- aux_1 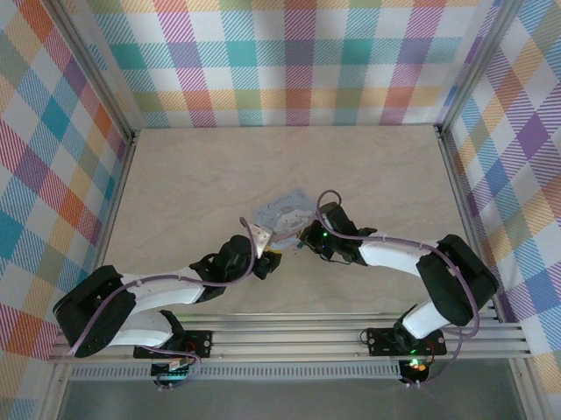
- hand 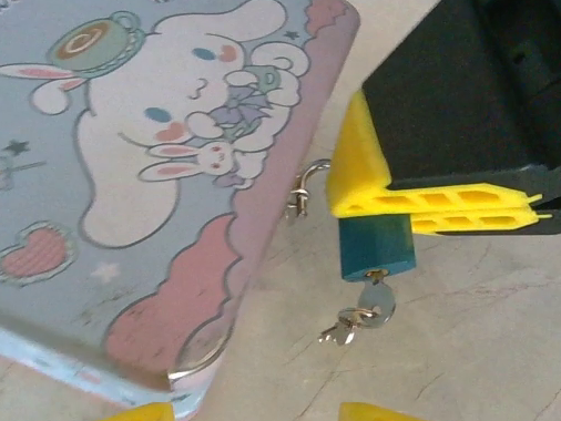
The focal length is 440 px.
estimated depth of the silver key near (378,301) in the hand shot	14 centimetres
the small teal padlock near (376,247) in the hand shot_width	2 centimetres
